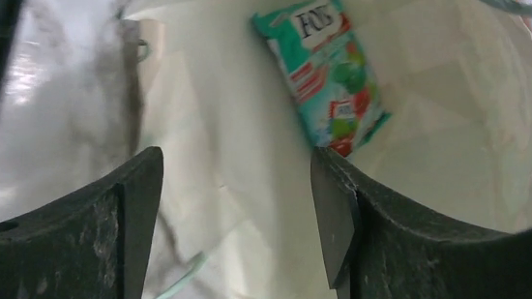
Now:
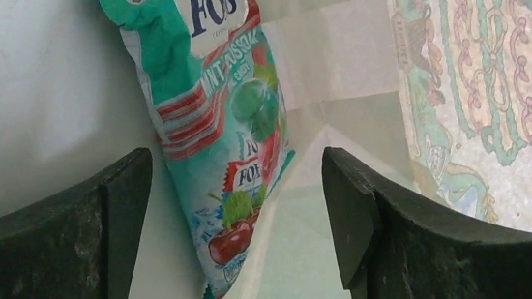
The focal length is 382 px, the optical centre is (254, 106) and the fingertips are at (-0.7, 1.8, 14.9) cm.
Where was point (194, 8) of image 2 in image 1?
[303, 24]
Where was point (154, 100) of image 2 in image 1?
[288, 72]
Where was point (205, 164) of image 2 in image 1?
[316, 102]
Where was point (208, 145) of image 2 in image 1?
[316, 92]
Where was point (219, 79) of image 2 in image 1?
[322, 60]
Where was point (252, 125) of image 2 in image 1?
[346, 85]
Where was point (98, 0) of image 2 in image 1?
[256, 27]
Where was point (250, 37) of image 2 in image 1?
[343, 38]
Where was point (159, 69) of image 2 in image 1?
[287, 56]
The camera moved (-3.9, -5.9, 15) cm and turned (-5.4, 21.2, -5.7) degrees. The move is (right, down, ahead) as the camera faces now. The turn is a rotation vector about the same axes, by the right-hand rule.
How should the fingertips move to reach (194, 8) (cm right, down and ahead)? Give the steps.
Match in image 1: (303, 24)
Lens distortion: small
With the camera's turn undone = (303, 24) rotated by (5.4, -21.2, 5.7) degrees = (169, -18)
Parallax in y = -18 - 8 = -26 px
Pixels from centre = -18 - 106 = -124 px
Depth = (focal length * move down - pixels from centre * move ahead) / parallax = (382 * (-5.9) - (-124) * 15) / (-26) = (-2253.8 - (-1860)) / (-26) = -393.8 / (-26) = 15.1 cm
Right of the camera = (x - centre x) * depth / focal length = (194 - 254) * 15.1 / 382 = -2.4 cm
Down from the camera = (y - centre y) * depth / focal length = (8 - 106) * 15.1 / 382 = -3.9 cm
From the fingertips = (right, down, depth) - fingertips = (-2.4, -3.9, 15.1) - (-0.7, 1.8, 14.9) = (-1.7, -5.7, 0.2) cm
Between the fingers? no
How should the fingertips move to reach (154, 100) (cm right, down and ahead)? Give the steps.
Match in image 1: (288, 72)
Lens distortion: small
With the camera's turn undone = (288, 72) rotated by (5.4, -21.2, 5.7) degrees = (149, 29)
Parallax in y = 29 - 100 = -71 px
Pixels from centre = 29 - 106 = -77 px
Depth = (focal length * move down - pixels from centre * move ahead) / parallax = (382 * (-5.9) - (-77) * 15) / (-71) = (-2253.8 - (-1155)) / (-71) = -1098.8 / (-71) = 15.5 cm
Right of the camera = (x - centre x) * depth / focal length = (154 - 254) * 15.5 / 382 = -4.1 cm
Down from the camera = (y - centre y) * depth / focal length = (100 - 106) * 15.5 / 382 = -0.2 cm
From the fingertips = (right, down, depth) - fingertips = (-4.1, -0.2, 15.5) - (-0.7, 1.8, 14.9) = (-3.4, -2.0, 0.6) cm
Between the fingers? no
